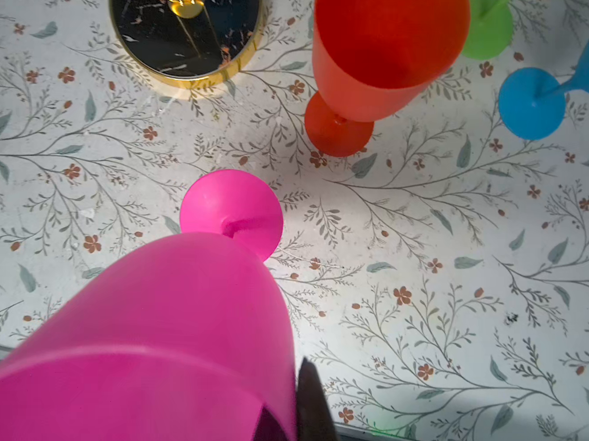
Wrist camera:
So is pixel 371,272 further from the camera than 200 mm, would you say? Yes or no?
Yes
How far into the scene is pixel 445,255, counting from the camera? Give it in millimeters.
About 322 mm
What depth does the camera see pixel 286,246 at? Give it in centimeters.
About 32.0 cm
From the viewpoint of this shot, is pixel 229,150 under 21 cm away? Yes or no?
No
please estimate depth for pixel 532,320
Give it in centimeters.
About 32.2 cm
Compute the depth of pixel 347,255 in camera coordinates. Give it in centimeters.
About 32.1 cm
